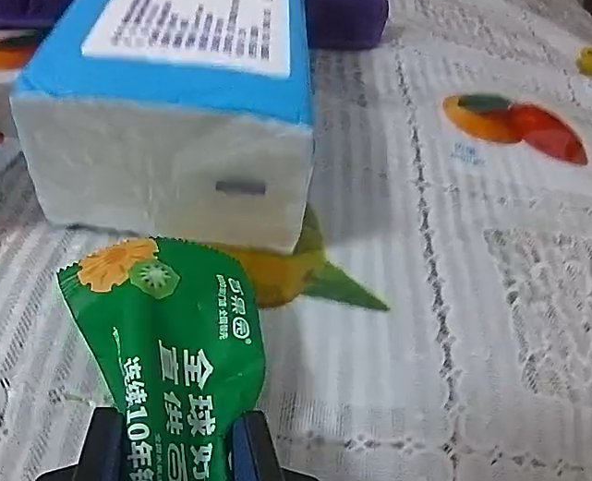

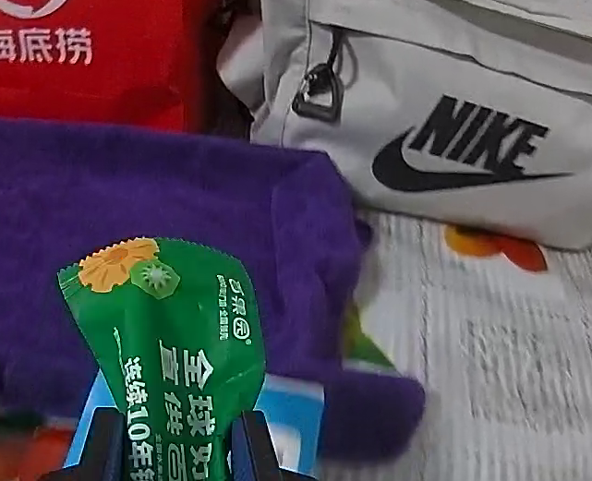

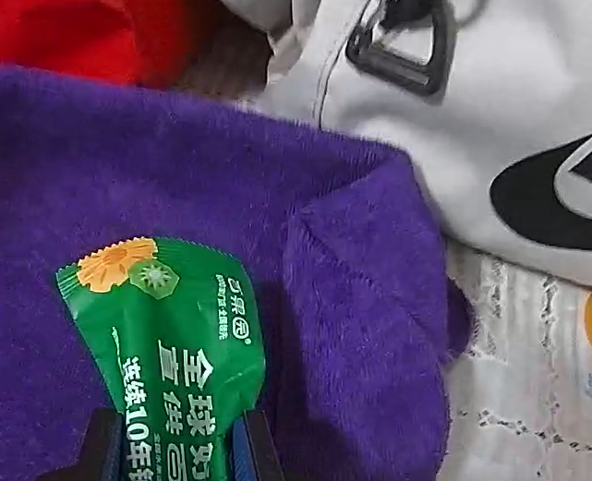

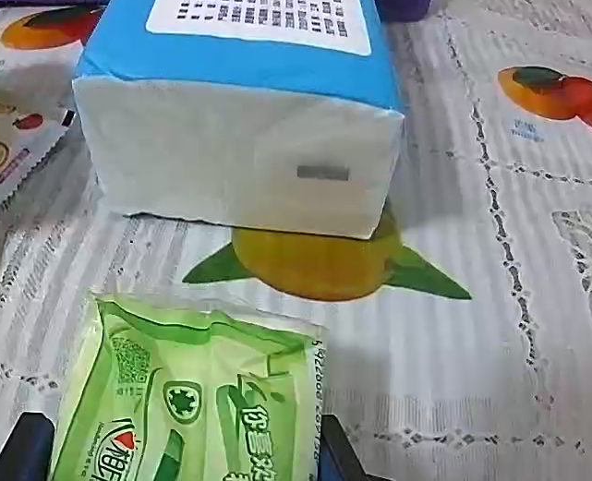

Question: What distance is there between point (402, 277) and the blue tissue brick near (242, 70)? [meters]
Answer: about 0.079 meters

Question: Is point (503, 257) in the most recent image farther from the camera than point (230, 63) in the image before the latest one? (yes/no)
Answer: no

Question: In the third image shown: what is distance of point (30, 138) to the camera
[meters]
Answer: about 0.198 meters

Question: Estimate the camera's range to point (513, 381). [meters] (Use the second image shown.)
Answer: about 0.309 meters

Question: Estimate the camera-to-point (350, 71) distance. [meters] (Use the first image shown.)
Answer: about 0.288 meters

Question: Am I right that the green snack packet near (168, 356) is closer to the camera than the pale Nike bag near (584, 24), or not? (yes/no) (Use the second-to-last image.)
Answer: yes

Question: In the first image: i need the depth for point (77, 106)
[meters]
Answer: about 0.147 meters

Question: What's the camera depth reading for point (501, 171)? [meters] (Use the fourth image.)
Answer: about 0.217 meters

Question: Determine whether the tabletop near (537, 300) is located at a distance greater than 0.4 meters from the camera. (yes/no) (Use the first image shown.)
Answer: no

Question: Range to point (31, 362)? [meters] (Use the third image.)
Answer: about 0.160 meters

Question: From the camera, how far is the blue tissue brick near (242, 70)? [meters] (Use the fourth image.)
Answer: about 0.141 meters

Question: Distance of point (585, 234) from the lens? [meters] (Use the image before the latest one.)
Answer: about 0.185 meters

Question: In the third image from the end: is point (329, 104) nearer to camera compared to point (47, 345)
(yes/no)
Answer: no

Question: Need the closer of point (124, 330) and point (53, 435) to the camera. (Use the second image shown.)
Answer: point (124, 330)

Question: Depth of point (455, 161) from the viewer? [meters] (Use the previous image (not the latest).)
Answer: about 0.185 meters

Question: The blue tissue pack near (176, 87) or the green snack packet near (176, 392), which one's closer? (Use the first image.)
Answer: the green snack packet

